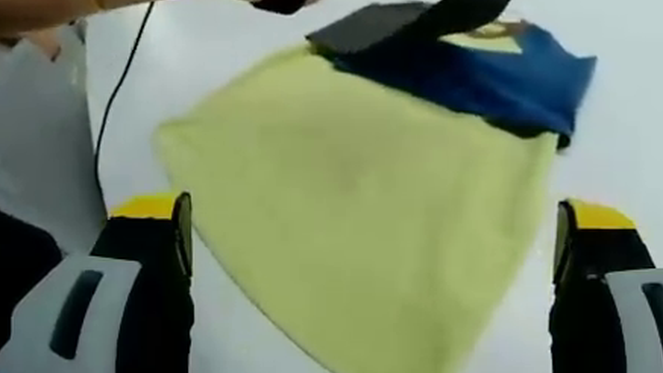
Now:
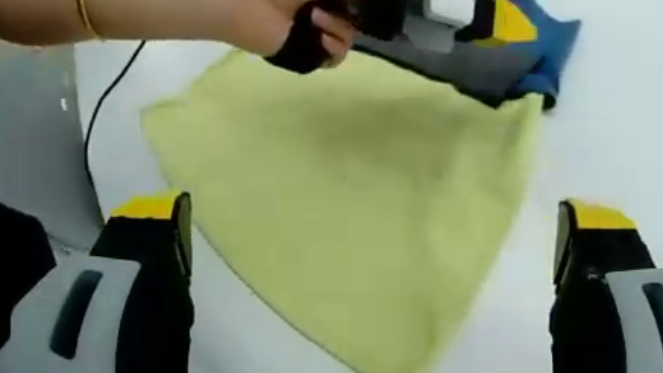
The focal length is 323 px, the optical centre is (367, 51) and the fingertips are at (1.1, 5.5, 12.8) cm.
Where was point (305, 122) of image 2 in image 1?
[317, 144]
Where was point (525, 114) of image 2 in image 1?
[539, 152]
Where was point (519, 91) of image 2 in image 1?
[535, 129]
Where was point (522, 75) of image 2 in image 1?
[538, 111]
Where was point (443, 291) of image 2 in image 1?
[452, 319]
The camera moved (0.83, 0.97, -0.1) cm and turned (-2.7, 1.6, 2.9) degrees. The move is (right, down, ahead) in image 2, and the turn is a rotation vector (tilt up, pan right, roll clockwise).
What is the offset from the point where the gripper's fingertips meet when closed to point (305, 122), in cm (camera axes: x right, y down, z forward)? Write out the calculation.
Same point in image 1: (317, 144)
Lens distortion: small
Without the rotation = (317, 144) rotated by (2.7, -1.6, -2.9) degrees = (313, 131)
Parallax in y = 131 - 122 = 9 px, too small to triangulate
Depth by eye ~ 27.4 cm
Right of the camera ~ -5.4 cm
Down from the camera ~ 6.2 cm
Offset = (right, down, depth) - fingertips = (-5.4, 6.2, 27.4) - (1.1, 5.5, 12.8) = (-6.5, 0.7, 14.6) cm
Between the fingers? no
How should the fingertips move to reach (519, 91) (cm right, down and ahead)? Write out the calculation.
Same point in image 1: (535, 129)
Lens distortion: significant, but it mostly cancels in the depth
Without the rotation = (535, 129) rotated by (2.7, -1.6, -2.9) degrees = (525, 104)
Parallax in y = 104 - 91 = 13 px
Pixels from centre = 104 - 51 = 53 px
Depth = (focal length * move down - pixels from centre * move ahead) / parallax = (323 * 0.97 - 53 * (-0.1)) / 13 = (313.31 - (-5.3)) / 13 = 318.61 / 13 = 24.5 cm
Right of the camera ~ 12.6 cm
Down from the camera ~ 3.4 cm
Offset = (right, down, depth) - fingertips = (12.6, 3.4, 24.5) - (1.1, 5.5, 12.8) = (11.5, -2.1, 11.7) cm
Between the fingers? no
